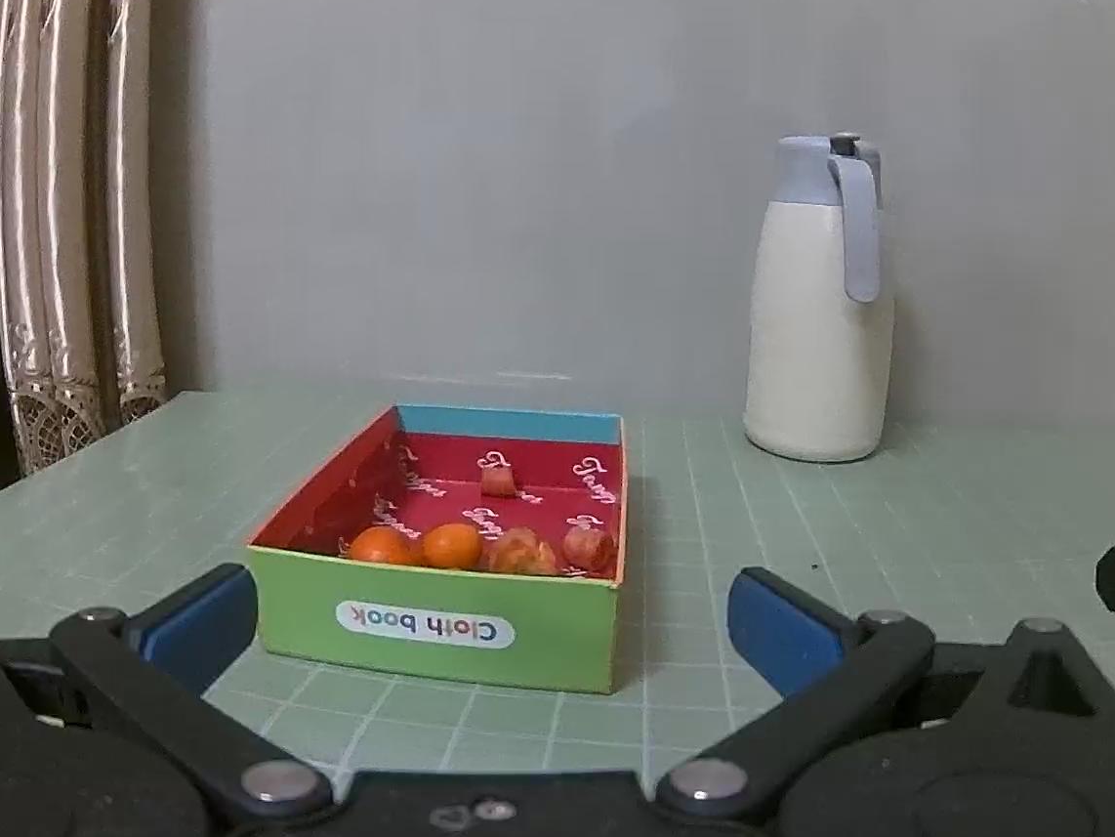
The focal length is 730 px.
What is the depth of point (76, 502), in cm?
48.0
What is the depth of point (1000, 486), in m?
0.492
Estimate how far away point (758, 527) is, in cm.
45.7
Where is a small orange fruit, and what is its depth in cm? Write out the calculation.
Position in the image: (381, 537)
Edges: (351, 542), (418, 548)
Span in the image = √((418 − 351)² + (548 − 542)²) = 67 px
True span ≈ 3.4 cm
Depth = focal length × true span / span in the image = 730 × 3.4 / 67 = 37.0 cm
